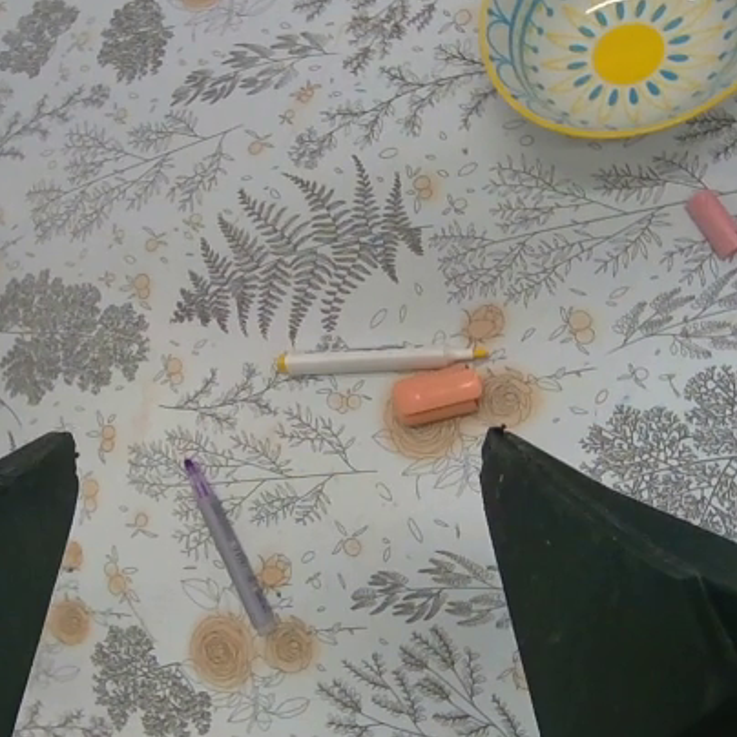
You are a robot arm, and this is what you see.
If a text caption were centered exactly between the orange pen cap at pixel x=444, y=394 and the small pink cap at pixel x=712, y=217, on which side of the caption would the small pink cap at pixel x=712, y=217 be: left or right? Format: JSON
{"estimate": "right"}

If the small pink cap at pixel x=712, y=217 slid into the orange pen cap at pixel x=444, y=394, which way would the orange pen cap at pixel x=444, y=394 get knocked from the camera's view, left or right? Format: JSON
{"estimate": "left"}

Cropping slivers off the image's upper edge, which object is lost sooner, the small pink cap at pixel x=712, y=217 or the orange pen cap at pixel x=444, y=394? Format: JSON
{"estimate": "the small pink cap"}

